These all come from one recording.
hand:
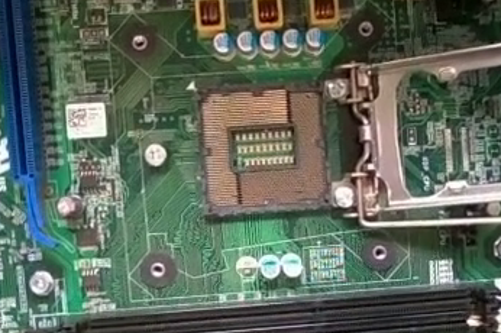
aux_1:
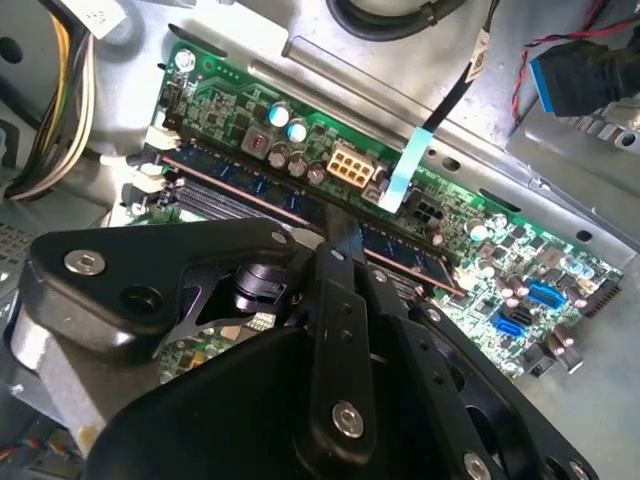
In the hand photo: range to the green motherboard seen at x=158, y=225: 19.0 centimetres
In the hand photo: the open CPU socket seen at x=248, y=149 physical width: 3.9 centimetres
